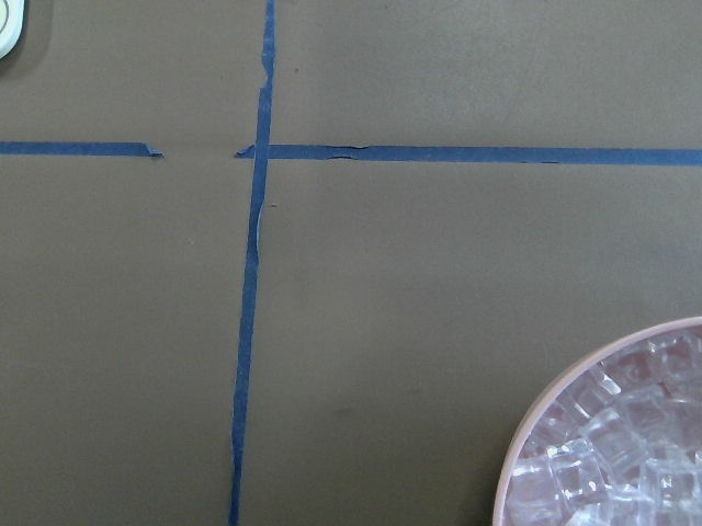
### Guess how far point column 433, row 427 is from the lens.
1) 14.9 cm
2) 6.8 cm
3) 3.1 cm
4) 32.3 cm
4

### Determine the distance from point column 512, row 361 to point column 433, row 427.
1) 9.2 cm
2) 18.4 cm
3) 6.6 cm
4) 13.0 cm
3

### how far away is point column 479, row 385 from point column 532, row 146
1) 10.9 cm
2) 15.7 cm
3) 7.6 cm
2

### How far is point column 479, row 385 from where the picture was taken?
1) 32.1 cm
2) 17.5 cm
1

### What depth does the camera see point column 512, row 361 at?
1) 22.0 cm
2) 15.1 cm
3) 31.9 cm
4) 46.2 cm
3

